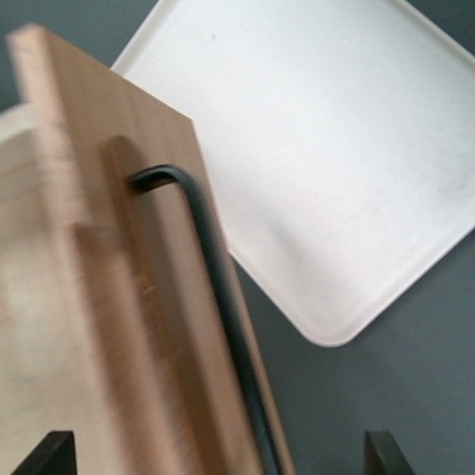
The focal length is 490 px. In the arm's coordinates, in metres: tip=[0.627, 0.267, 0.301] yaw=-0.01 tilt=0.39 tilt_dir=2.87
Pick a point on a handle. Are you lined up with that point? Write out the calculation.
Handle: at (234, 346)
Where the gripper would land: (365, 316)
Gap right in the picture ≈ -0.015 m
Gap up in the picture ≈ 0.020 m (measured parallel to the ground, though from here the point appears below the landing spot)
Picture right, in the arm's axes = (cos(yaw), sin(yaw)) = (cos(-0.01), sin(-0.01)) = (1.000, -0.010)
Picture up, in the arm's axes = (-sin(yaw), cos(yaw)) = (0.010, 1.000)
Move = gap right · picture right + gap up · picture up = -0.015 · (1.000, -0.010) + 0.020 · (0.010, 1.000) = (-0.015, 0.020) m
Goal = tip + move = (0.627, 0.267) + (-0.015, 0.020) = (0.612, 0.287) m
Distance to move = √((-0.015)² + 0.020²) = 0.025 m
Lined up (within 0.02 m)? 0.025 ≥ 0.02, so no
